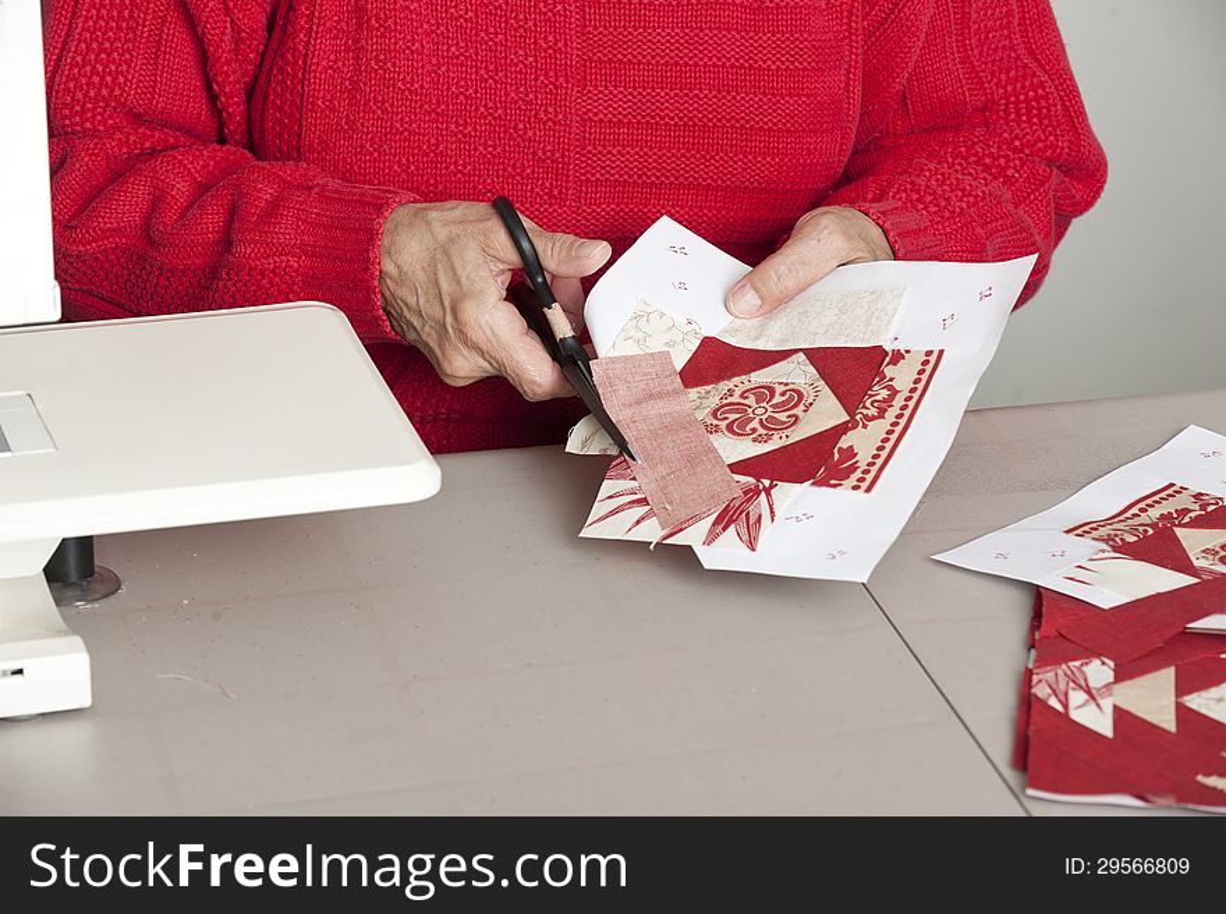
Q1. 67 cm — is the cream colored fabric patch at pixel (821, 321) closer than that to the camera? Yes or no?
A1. no

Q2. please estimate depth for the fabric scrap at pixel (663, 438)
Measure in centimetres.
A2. Roughly 124.2 cm.

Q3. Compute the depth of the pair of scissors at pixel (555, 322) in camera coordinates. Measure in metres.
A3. 1.265 m from the camera.

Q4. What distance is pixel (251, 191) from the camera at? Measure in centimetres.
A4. Estimated at 132.5 cm.

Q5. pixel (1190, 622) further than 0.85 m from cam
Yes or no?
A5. yes

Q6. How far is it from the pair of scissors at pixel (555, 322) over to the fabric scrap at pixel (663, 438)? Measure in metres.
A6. About 0.091 m.

